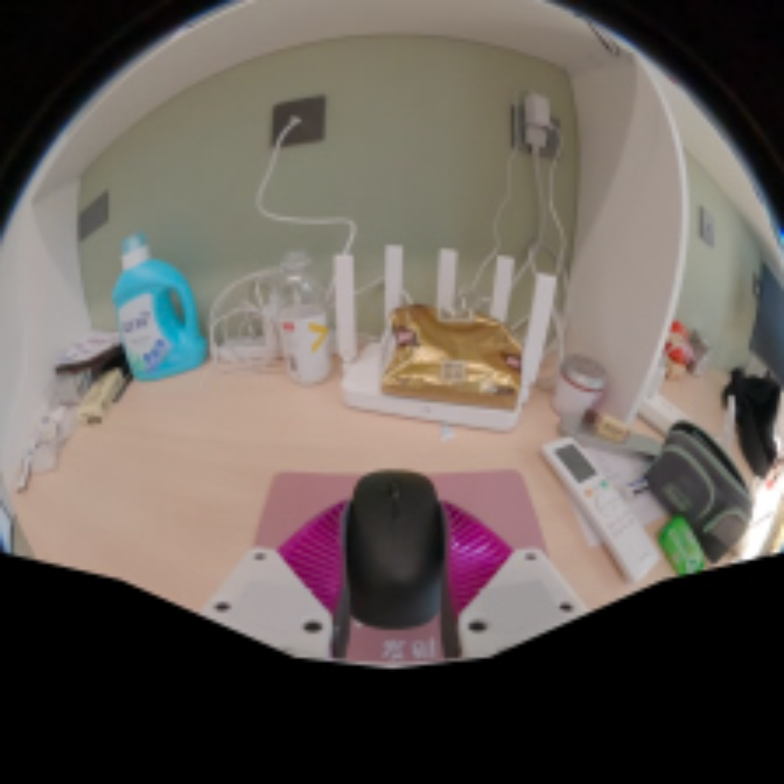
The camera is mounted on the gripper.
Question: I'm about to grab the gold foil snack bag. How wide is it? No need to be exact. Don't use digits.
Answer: Ninety millimetres

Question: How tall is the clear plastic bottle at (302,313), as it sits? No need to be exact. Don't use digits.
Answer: One hundred seventy-five millimetres

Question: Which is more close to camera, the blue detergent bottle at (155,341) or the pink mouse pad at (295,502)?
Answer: The pink mouse pad

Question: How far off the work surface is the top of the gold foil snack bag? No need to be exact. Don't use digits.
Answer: One hundred twenty-one millimetres

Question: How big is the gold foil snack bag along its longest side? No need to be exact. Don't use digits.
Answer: One hundred forty-one millimetres

